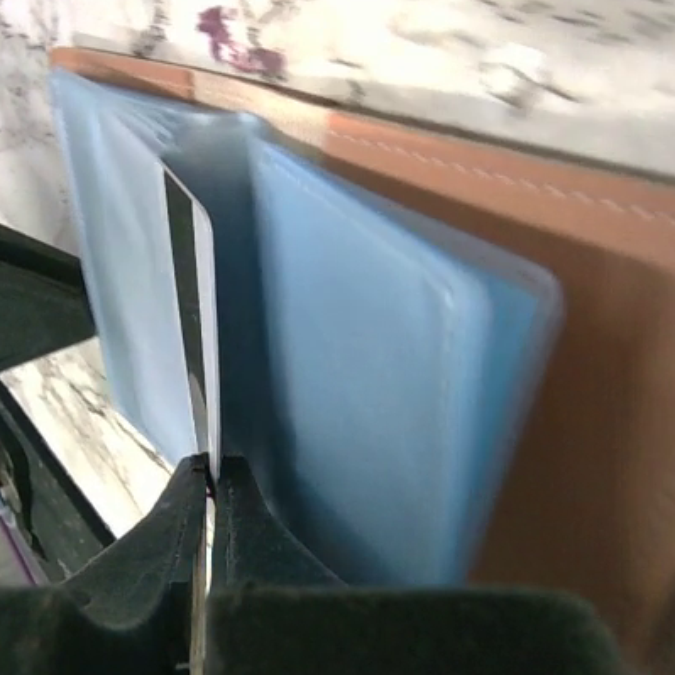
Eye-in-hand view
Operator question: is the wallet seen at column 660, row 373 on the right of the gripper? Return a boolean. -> true
